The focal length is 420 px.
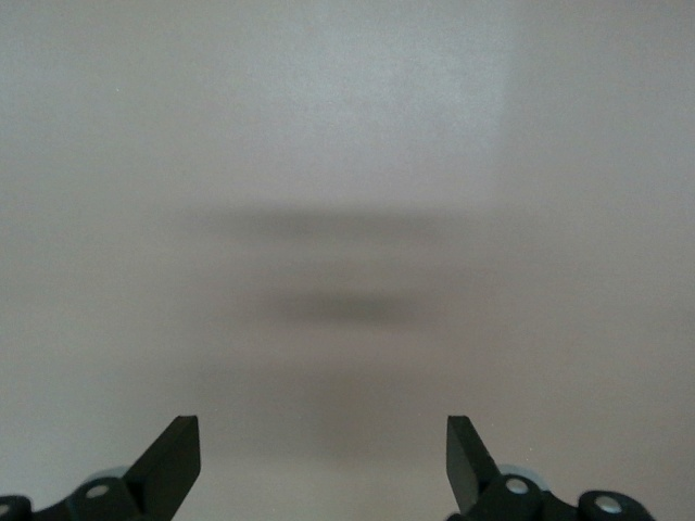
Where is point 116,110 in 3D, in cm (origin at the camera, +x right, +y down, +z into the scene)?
(-23.8, -15.8, 42.3)

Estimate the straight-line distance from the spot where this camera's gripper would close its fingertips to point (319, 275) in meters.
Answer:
0.305

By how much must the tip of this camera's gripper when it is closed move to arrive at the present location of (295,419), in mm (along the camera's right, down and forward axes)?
(-57, 126, 348)

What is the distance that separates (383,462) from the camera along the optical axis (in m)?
0.527

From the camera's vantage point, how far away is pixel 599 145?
42.1cm

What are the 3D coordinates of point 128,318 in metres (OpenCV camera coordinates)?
(-0.257, 0.062, 0.483)

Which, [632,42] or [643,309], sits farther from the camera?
[643,309]

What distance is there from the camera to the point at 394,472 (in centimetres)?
53.0

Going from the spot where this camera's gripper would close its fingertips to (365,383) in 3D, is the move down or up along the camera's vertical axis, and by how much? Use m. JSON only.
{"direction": "down", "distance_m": 0.078}

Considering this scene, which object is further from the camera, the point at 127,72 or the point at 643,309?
the point at 643,309

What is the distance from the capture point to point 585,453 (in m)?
0.515

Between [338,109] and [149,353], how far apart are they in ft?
1.156

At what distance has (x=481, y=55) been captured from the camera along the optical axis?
0.402 m

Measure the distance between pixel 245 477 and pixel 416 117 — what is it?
0.480 meters

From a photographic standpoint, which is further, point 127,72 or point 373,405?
point 373,405

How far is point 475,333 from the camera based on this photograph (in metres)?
0.477

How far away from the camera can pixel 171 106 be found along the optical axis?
0.422 m

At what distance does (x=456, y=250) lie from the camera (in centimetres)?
45.3

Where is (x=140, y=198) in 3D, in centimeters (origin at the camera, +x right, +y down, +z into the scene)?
(-22.4, -7.2, 44.7)

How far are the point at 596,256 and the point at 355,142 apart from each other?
0.936ft

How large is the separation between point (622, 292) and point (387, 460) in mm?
339

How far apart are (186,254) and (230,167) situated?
0.357 ft

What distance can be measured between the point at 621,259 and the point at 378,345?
28.0 cm

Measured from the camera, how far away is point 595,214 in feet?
1.439

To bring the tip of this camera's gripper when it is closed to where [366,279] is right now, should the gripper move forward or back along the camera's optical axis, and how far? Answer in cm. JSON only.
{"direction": "forward", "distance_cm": 29.9}
